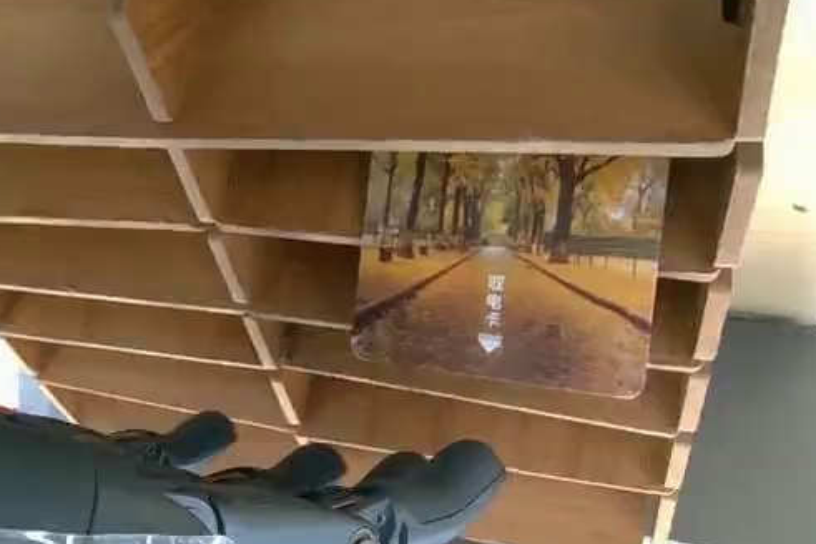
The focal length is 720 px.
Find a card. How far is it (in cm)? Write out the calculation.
Pixel: (512, 240)
Edges: (363, 249), (655, 279)
Size in the image = sqrt((655 - 363)^2 + (279 - 249)^2) = 294 px
Actual size ≈ 5.3 cm
Distance from the camera = focal length * actual size / size in the image = 720 * 5.3 / 294 = 13.0 cm
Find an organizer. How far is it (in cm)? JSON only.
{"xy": [130, 98], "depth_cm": 14.4}
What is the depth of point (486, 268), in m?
0.13
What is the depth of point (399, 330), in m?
0.14
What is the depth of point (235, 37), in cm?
14.1
